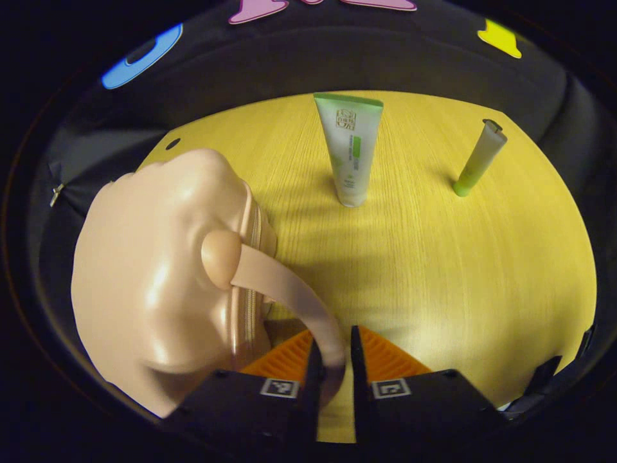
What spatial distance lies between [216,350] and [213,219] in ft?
0.289

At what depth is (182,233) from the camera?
9.6cm

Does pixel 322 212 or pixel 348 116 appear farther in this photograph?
pixel 322 212

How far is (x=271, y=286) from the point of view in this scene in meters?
0.113

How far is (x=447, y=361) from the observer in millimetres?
139

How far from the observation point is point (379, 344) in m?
0.103

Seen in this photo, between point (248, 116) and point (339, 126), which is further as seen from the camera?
point (248, 116)

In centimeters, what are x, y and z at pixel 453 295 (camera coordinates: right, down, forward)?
(15.3, 7.9, 17.1)

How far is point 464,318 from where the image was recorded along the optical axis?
0.155 m

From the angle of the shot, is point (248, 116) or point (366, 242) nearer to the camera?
point (366, 242)

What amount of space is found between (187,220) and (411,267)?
0.679ft

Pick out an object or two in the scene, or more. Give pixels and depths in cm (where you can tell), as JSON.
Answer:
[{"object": "slimmer green tube", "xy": [479, 157], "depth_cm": 15.7}, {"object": "small pink suitcase", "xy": [159, 270]}, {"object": "white-and-green skin care tube", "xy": [349, 147], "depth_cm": 16.6}, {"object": "wooden tabletop", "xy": [441, 270], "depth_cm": 18.6}]

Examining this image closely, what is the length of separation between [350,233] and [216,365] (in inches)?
7.77

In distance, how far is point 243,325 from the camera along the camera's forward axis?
4.70 inches

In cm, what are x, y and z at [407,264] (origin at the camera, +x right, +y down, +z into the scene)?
(10.6, 4.1, 19.9)

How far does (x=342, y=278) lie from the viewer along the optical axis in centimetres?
20.9

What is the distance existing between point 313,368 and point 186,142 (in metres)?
0.587

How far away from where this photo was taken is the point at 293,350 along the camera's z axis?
101 millimetres
